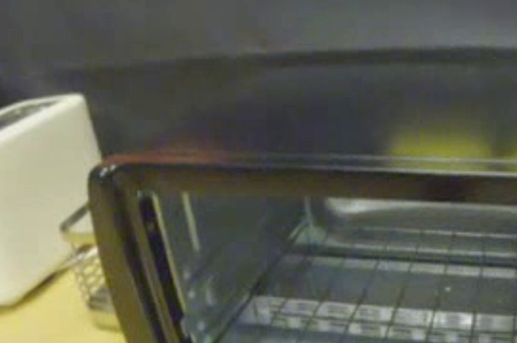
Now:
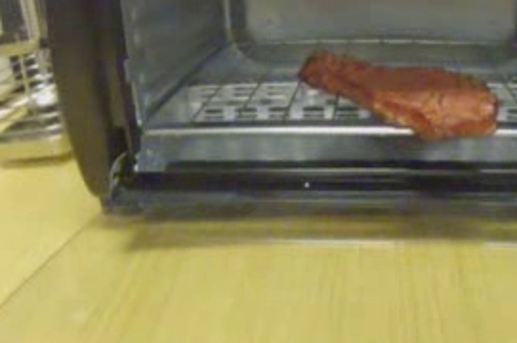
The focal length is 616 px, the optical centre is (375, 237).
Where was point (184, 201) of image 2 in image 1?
out of view
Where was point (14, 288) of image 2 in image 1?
out of view
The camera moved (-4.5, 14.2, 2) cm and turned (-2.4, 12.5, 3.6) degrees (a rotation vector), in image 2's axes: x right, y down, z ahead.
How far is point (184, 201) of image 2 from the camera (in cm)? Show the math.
Match in image 1: out of view, so can't triangulate
Depth by eye ≈ 28.5 cm
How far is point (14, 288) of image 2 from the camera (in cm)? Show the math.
Match in image 1: out of view, so can't triangulate
Depth by eye ≈ 25.7 cm
